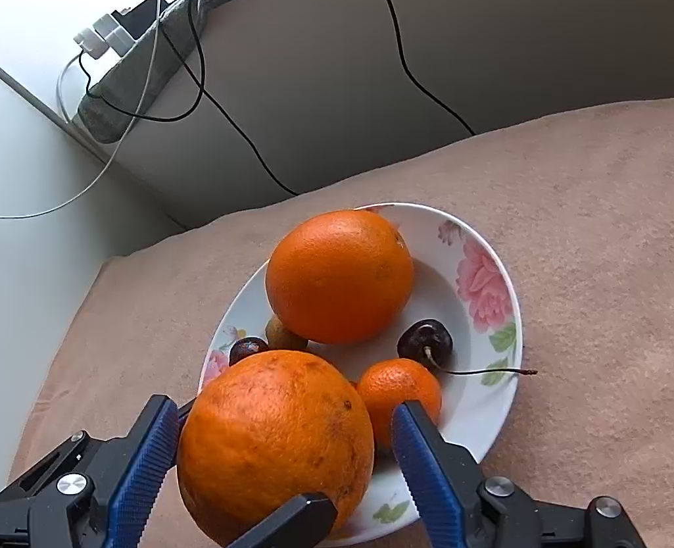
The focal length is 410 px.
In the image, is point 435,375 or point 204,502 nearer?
point 204,502

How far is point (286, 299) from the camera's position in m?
0.191

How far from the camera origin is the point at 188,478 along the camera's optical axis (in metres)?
0.105

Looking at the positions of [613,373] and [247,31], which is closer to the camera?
[613,373]

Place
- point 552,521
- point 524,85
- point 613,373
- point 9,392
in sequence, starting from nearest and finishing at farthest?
point 552,521 < point 613,373 < point 524,85 < point 9,392

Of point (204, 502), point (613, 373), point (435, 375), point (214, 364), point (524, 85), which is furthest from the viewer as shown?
point (524, 85)

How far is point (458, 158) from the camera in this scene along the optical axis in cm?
26.2

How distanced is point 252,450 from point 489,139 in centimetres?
24.4

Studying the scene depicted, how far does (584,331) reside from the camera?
0.155 metres

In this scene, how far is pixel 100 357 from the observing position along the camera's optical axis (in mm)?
396

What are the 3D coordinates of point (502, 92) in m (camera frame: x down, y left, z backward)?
(-0.178, -0.167, -0.347)

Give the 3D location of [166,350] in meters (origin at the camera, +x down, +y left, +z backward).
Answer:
(0.066, 0.147, -0.324)

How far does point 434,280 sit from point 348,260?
0.050 m

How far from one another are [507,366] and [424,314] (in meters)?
0.064

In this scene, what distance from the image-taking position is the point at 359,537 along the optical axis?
12.7cm

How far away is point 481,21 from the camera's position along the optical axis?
296 mm

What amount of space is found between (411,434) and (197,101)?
444 mm

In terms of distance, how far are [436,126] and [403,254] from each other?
0.270m

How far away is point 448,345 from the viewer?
176 mm

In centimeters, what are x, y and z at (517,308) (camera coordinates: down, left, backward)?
(1.2, -7.1, -14.8)

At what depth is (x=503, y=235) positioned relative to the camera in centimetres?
20.8

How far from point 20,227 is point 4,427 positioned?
0.281 metres

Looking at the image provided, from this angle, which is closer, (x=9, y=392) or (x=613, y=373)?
(x=613, y=373)
